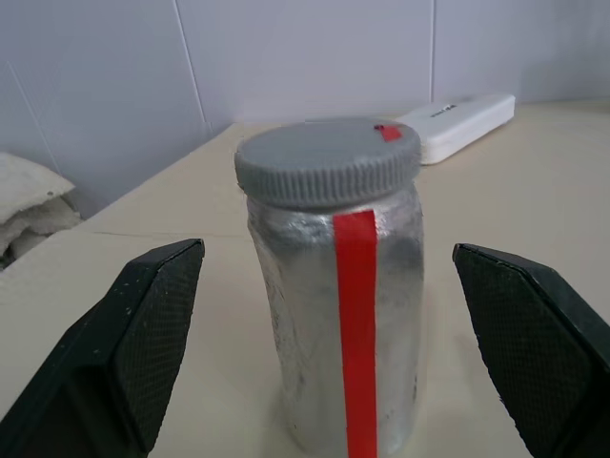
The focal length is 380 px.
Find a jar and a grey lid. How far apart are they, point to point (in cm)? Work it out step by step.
Jar: at (335, 228), depth ≈ 8.2 cm
Grey lid: at (318, 164), depth ≈ 7.7 cm
Gap in the image plane ≈ 1.4 cm
Depth gap = 8.2 − 7.7 = 0.5 cm
Total distance = √(gap in the image plane² + depth gap²) = √(1.4² + 0.5²) = 1.5 cm
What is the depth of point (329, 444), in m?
0.125
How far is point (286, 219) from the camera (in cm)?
8.5
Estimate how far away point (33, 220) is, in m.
0.716
